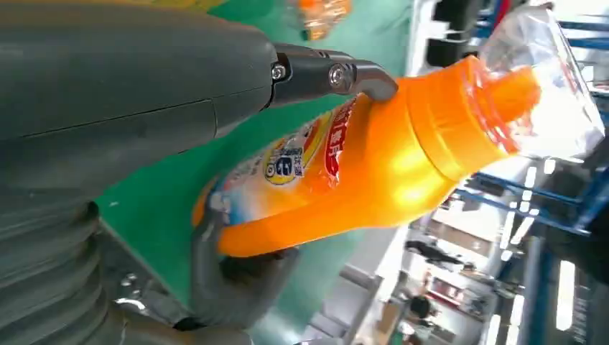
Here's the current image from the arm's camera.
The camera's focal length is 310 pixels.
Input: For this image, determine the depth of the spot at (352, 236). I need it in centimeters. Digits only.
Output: 90.7
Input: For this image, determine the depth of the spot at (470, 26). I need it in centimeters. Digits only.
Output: 83.5
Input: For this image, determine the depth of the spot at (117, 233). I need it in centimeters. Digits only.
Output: 26.9
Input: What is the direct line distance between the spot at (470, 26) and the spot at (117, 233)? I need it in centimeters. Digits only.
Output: 95.1
